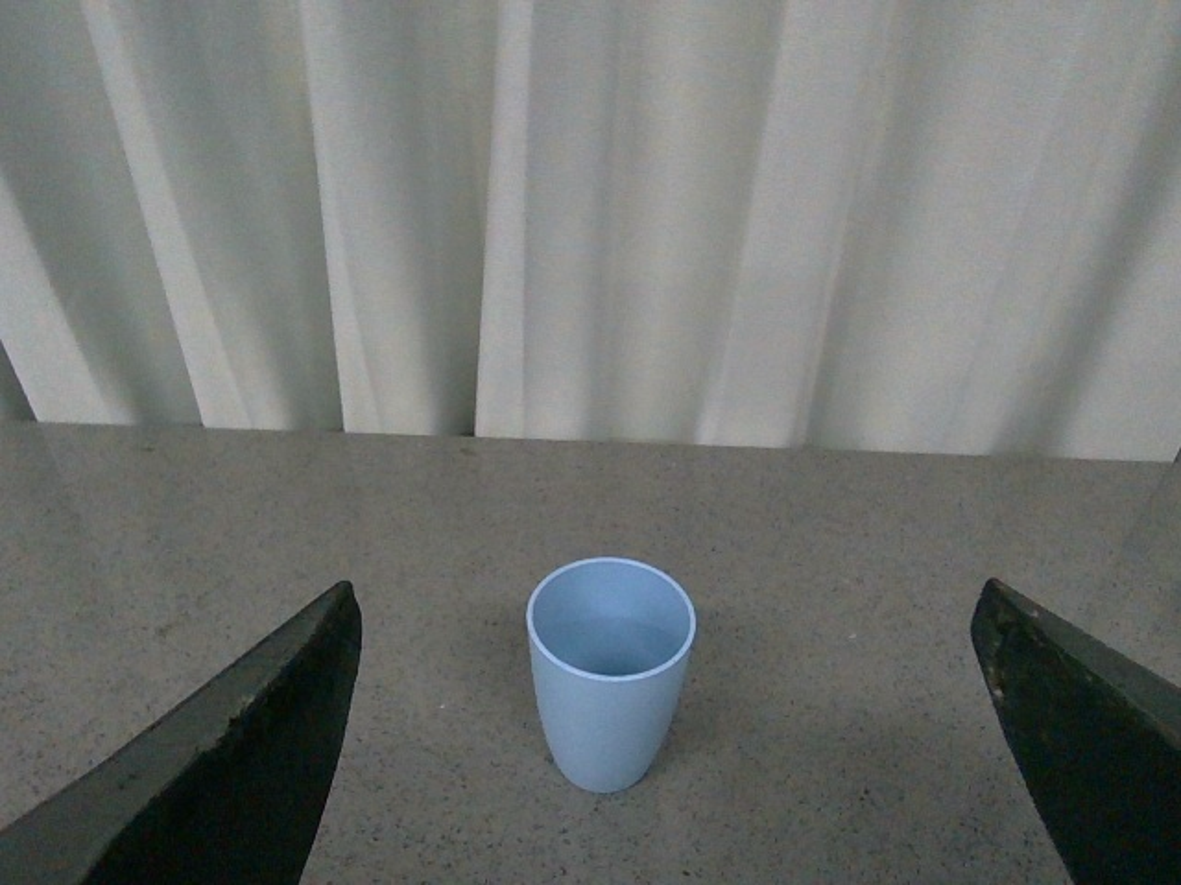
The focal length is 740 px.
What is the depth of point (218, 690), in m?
0.076
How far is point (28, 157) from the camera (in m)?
0.549
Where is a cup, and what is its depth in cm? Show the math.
Pixel: (613, 622)
Edge pixels: (603, 557), (629, 784)
Apparent size = √((629 - 603)² + (784 - 557)²) = 228 px
Real size ≈ 11.3 cm
Distance from the camera = focal length × real size / apparent size = 740 × 11.3 / 228 = 36.7 cm
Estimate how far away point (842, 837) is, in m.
0.355
